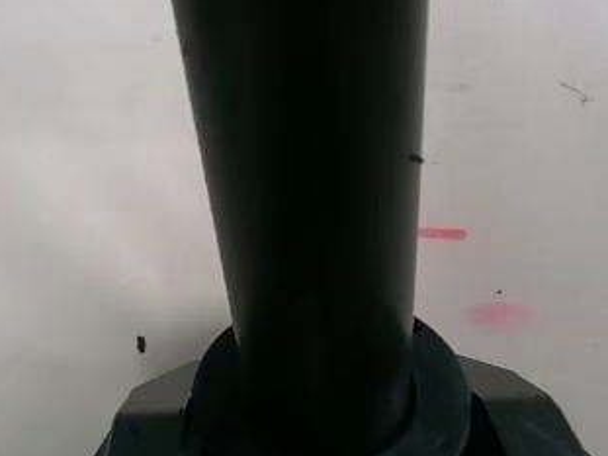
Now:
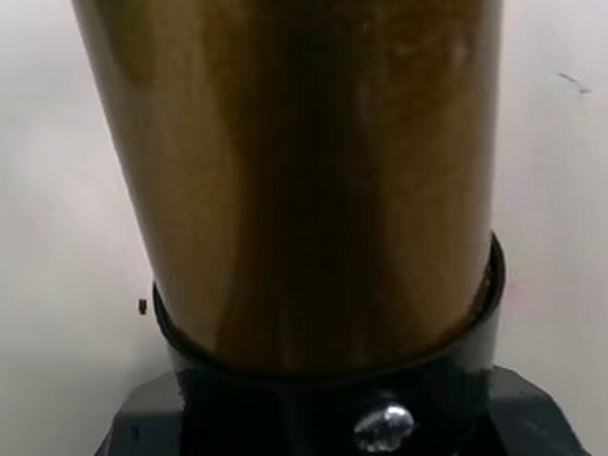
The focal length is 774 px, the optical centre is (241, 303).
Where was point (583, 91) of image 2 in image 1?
[585, 100]
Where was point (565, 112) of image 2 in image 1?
[568, 121]
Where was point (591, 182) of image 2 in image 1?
[598, 194]
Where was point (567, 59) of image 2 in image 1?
[566, 66]
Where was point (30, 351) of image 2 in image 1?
[29, 390]
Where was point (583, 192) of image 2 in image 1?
[590, 205]
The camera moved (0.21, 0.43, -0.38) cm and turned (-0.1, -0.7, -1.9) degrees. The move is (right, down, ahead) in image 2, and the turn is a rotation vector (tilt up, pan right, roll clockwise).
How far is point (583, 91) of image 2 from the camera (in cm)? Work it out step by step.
Same point in image 1: (585, 100)
Lens distortion: small
With the camera's turn undone = (585, 100) rotated by (0.1, 0.7, 1.9) degrees = (603, 109)
Disparity in x = 603 - 583 = 20 px
Pixels from centre = 603 - 241 = 362 px
Depth = (focal length * move right - pixels from centre * move ahead) / disparity = (774 * 0.21 - 362 * (-0.38)) / 20 = (162.54 - (-137.56)) / 20 = 300.1 / 20 = 15.0 cm
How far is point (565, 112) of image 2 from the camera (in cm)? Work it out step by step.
Same point in image 1: (568, 121)
Lens distortion: small
With the camera's turn undone = (568, 121) rotated by (0.1, 0.7, 1.9) degrees = (585, 130)
Disparity in x = 585 - 565 = 20 px
Pixels from centre = 585 - 241 = 344 px
Depth = (focal length * move right - pixels from centre * move ahead) / disparity = (774 * 0.21 - 344 * (-0.38)) / 20 = (162.54 - (-130.72)) / 20 = 293.26 / 20 = 14.7 cm
